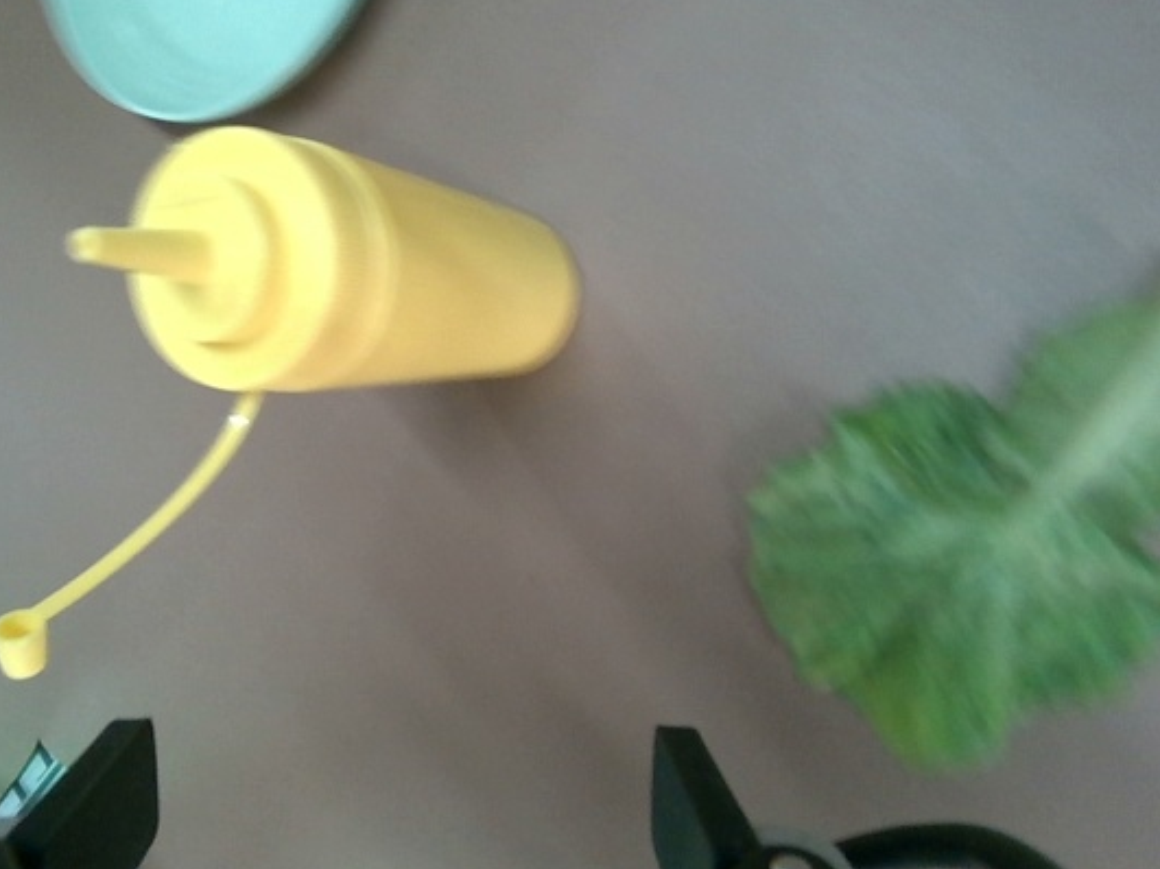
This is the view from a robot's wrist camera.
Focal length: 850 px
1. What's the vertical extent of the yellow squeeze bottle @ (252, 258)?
Approx. 187 mm.
